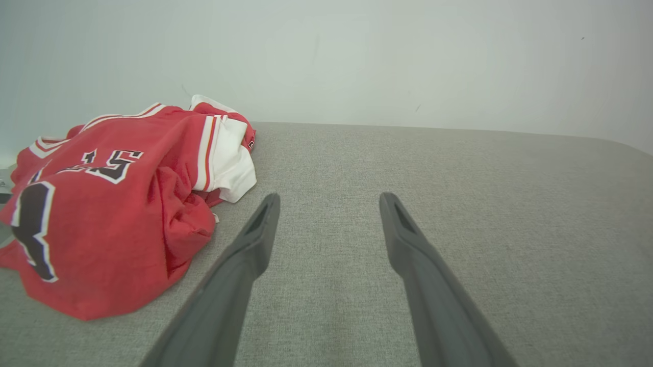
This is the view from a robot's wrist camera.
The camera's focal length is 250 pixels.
(1) What is the distance between the camera and the point at (547, 114)? Report lengths in mm. Digits only.
Solution: 667
(2) Which is nearer in depth, the point at (274, 180) or the point at (413, 53)?
Solution: point at (274, 180)
(3) What distance separates the point at (87, 213) from the camera? Report lengths in mm. Digits only.
Solution: 145
(4) Which sits closer to the camera, the point at (147, 131) or the point at (337, 159), in this frame?
Solution: point at (147, 131)
(5) what depth is the point at (217, 285) at
Report lengths in mm. Digits only.
Solution: 67
